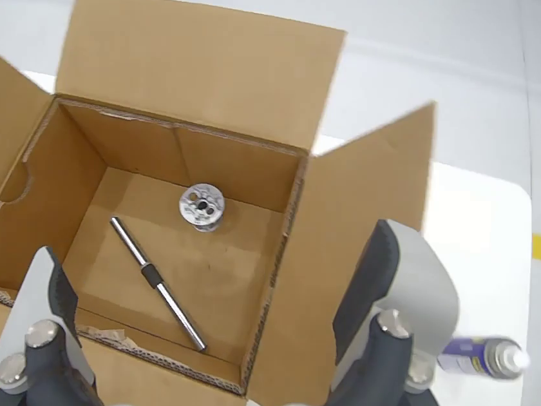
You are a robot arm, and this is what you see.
Input: In standard pixel coordinates, does the spray can at <489, 356> have a larger x-coordinate than the metal rod at <148, 269>? Return JSON.
Output: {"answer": "yes"}
Input: If the gripper were lined up over the spray can at <489, 356> but meant to reach the metal-ended can at <203, 200>, which way should it shift in the image, right or left? Return JSON.
Output: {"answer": "left"}
Input: If a horizontal line sweeps up the photo from its bottom edge, which would it touch first, the metal-ended can at <203, 200> or the spray can at <489, 356>? Return JSON.
Output: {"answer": "the spray can"}
